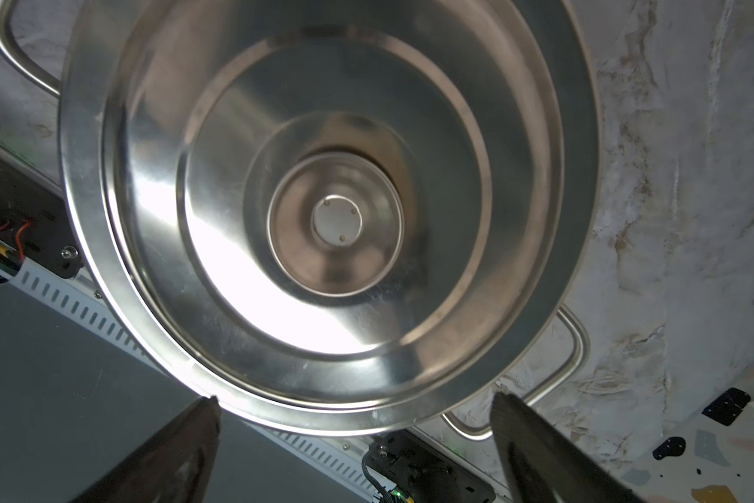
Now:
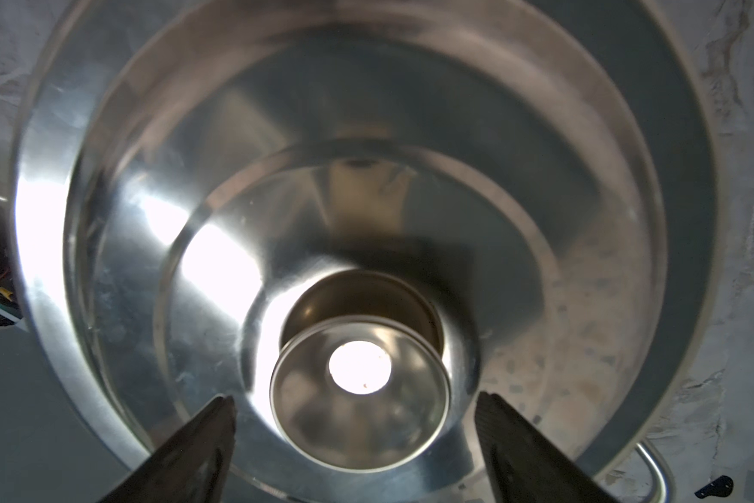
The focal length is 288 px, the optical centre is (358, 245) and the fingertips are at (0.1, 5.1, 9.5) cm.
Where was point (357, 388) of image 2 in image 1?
[335, 240]
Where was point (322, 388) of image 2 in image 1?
[308, 235]
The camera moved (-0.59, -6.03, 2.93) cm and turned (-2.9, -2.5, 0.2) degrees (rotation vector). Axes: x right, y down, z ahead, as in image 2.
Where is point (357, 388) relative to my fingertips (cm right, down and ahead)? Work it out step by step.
Match in image 1: (335, 240)
Lens distortion: small
Without the rotation = (335, 240) rotated by (2.9, 2.5, -0.2) degrees = (348, 225)
Parallax in y = 225 − 388 = -163 px
Pixels from centre = 225 − 245 = -20 px
Depth = (focal length × move down − pixels from centre × move ahead) / parallax = (288 × (-6.03) − (-20) × 2.93) / (-163) = (-1736.64 − (-58.6)) / (-163) = -1678.04 / (-163) = 10.3 cm
Right of the camera ≈ 0.0 cm
Down from the camera ≈ 4.8 cm
From the fingertips = (right, down, depth) − fingertips = (0.0, 4.8, 10.3) − (0.1, 5.1, 9.5) = (-0.1, -0.3, 0.8) cm
Is that point where the fingertips would close? maybe
